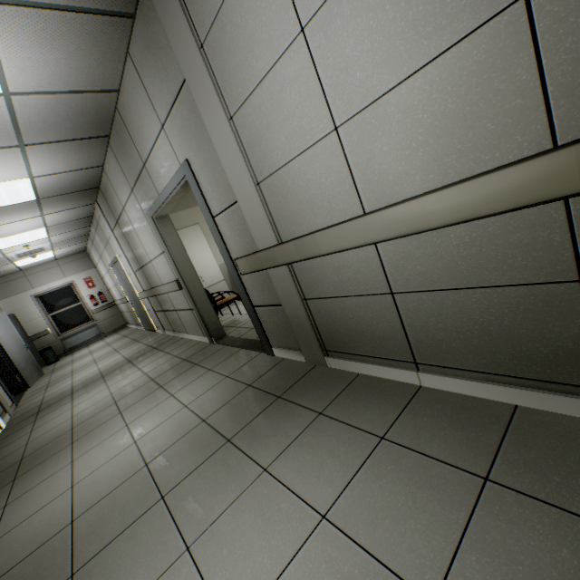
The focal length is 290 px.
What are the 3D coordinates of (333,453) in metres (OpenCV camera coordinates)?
(0.24, 0.92, 1.62)

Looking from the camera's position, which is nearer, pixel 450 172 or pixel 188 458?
pixel 450 172

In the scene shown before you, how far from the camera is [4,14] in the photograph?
1987mm

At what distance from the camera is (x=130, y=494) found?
197 centimetres

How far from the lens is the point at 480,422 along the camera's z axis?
144 cm

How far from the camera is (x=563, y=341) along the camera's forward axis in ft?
4.00

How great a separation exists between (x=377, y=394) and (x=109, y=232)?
710 cm

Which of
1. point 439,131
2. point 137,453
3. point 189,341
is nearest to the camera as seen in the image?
point 439,131

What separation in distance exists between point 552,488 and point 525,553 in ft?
0.91

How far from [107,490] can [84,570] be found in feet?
2.03

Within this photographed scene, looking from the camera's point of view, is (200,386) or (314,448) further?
(200,386)

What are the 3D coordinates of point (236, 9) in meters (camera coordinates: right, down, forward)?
(-0.31, -1.62, 1.68)

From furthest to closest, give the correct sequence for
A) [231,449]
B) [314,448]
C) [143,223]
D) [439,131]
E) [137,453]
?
1. [143,223]
2. [137,453]
3. [231,449]
4. [314,448]
5. [439,131]

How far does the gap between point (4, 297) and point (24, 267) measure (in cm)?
123

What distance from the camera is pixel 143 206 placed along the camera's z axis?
14.1 ft

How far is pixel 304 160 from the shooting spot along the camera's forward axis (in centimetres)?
179

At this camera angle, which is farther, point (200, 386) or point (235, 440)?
point (200, 386)

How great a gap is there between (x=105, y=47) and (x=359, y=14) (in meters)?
2.54

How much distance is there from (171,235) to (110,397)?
2463 millimetres

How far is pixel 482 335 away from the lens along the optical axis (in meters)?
1.46

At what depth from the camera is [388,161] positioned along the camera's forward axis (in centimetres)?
142

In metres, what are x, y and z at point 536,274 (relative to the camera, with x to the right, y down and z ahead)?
(1.01, -0.06, 1.19)

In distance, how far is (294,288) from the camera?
2.40 m
